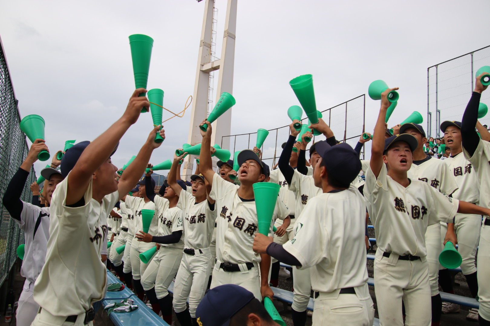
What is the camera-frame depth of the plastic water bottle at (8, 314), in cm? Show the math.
Edges: (10, 304), (7, 322)
Actual span across the line of sight ≈ 32.1 cm
Span in pixels = √((10 − 7)² + (322 − 304)²) = 18 px
Focal length ≈ 310 px
Distance from the camera = focal length × actual span ÷ span in pixels = 310 × 32.1 ÷ 18 = 552.8 cm
